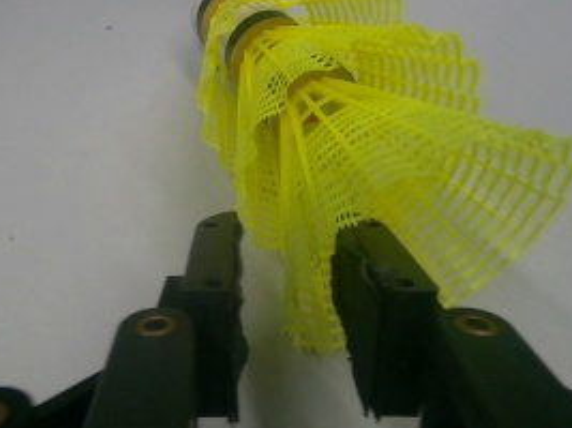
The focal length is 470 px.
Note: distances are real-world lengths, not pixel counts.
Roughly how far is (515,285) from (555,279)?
0.042 ft

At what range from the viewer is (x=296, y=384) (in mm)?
112

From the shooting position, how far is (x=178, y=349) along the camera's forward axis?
0.062 metres

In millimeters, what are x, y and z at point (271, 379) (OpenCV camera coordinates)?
(-4, 40, 112)

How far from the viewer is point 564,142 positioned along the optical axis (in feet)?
0.548

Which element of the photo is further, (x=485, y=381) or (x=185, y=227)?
(x=185, y=227)

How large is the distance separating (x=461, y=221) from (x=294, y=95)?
7.8 centimetres

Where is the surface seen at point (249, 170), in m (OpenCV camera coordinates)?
(-0.008, -0.009, 0.097)

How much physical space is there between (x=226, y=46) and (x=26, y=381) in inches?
3.63

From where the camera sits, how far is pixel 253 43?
0.333 feet

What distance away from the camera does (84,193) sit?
137mm

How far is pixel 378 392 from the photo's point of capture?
75mm

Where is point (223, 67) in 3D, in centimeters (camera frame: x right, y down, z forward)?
(-1.5, -3.5, 11.2)

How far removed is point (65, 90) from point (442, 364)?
0.505 feet

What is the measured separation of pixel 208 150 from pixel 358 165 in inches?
3.06

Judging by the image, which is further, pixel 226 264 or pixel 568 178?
pixel 568 178

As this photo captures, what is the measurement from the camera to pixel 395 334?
7.2cm

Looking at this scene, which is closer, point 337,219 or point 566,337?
point 337,219

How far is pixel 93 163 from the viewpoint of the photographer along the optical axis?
0.144 meters

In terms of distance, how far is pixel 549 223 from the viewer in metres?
0.149

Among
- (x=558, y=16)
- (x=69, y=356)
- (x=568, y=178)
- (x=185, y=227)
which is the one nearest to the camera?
(x=69, y=356)

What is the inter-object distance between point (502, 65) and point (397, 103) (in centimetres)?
12.7

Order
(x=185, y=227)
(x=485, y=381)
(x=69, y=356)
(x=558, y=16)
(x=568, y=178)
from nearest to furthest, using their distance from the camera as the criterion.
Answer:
(x=485, y=381), (x=69, y=356), (x=185, y=227), (x=568, y=178), (x=558, y=16)
